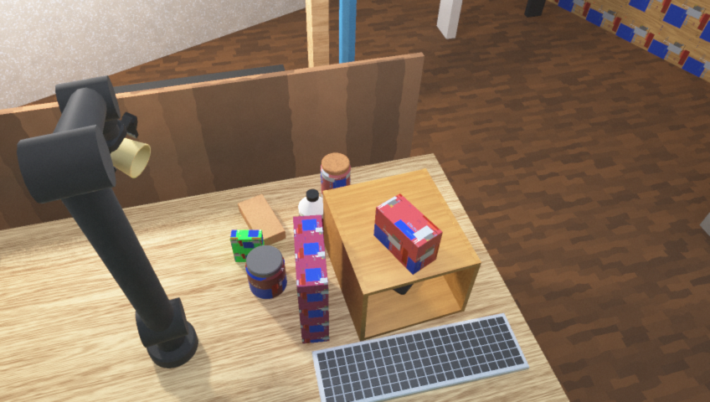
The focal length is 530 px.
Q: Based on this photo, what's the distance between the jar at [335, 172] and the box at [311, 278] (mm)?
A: approximately 375 mm
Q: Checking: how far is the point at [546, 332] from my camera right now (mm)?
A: approximately 2006 mm
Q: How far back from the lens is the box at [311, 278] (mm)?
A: approximately 981 mm
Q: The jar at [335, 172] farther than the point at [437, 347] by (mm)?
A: approximately 171 mm
